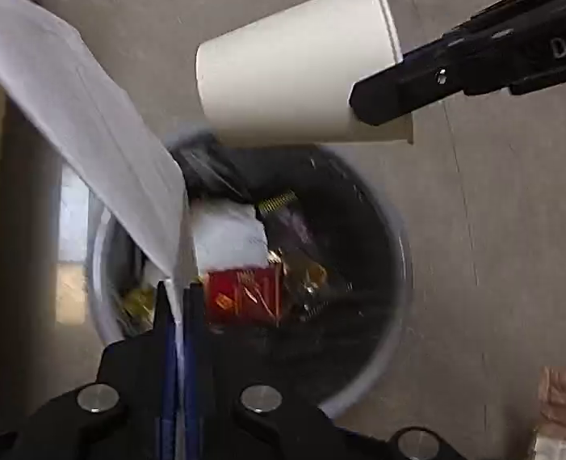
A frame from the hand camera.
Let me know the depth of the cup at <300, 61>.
The depth is 20.1 cm.
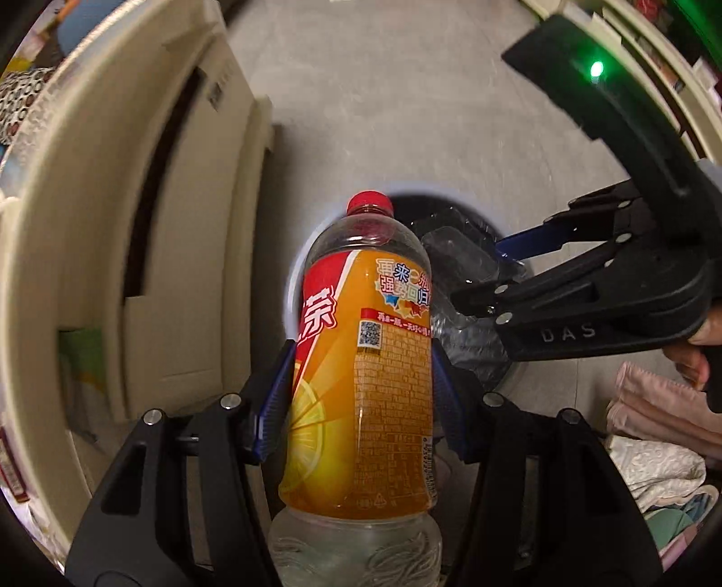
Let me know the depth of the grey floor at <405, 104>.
The depth is 33.6 cm.
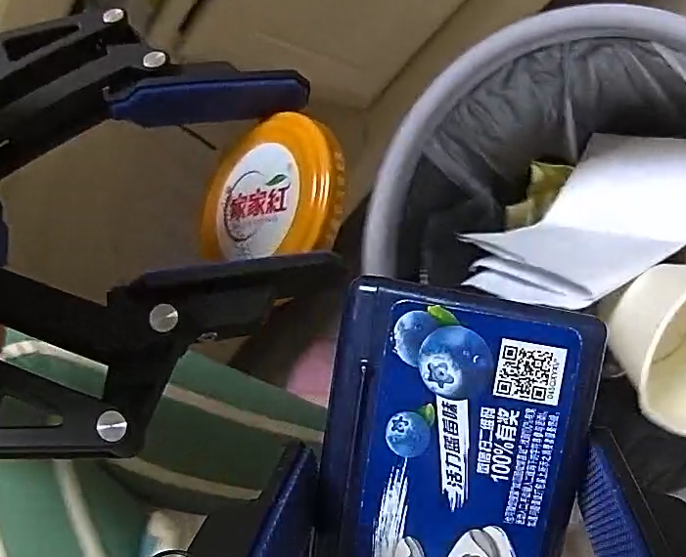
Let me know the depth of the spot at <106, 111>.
The depth is 15.5 cm.
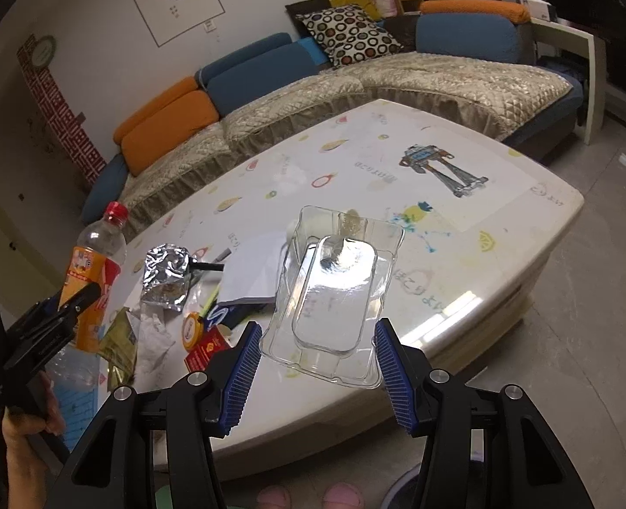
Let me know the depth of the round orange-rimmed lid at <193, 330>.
The depth is 33.9 cm.
